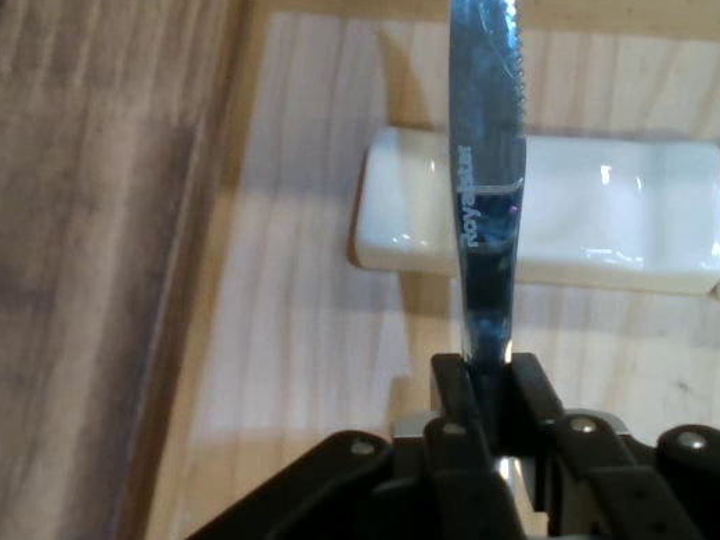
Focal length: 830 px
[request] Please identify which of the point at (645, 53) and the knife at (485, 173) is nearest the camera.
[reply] knife at (485, 173)
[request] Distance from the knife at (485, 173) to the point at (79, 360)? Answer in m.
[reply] 0.085
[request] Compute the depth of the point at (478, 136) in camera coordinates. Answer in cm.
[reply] 15.3
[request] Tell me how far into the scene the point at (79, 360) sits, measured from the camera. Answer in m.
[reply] 0.161
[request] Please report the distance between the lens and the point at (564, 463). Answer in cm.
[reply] 13.0
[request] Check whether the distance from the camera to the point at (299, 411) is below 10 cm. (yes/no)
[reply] No.
